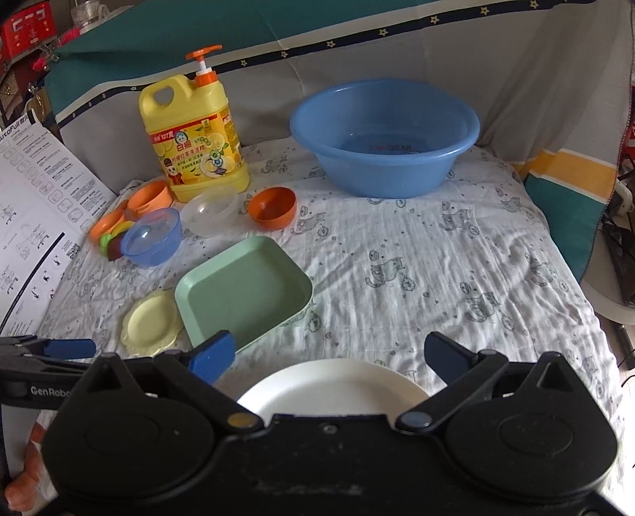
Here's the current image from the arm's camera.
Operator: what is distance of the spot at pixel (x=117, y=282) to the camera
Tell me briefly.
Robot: Depth: 36.8 cm.
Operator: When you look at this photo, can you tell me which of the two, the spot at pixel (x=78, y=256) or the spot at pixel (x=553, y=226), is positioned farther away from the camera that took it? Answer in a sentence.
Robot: That's the spot at pixel (x=78, y=256).
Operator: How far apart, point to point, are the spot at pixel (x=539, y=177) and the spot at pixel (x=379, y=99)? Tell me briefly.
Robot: ~31.4 cm
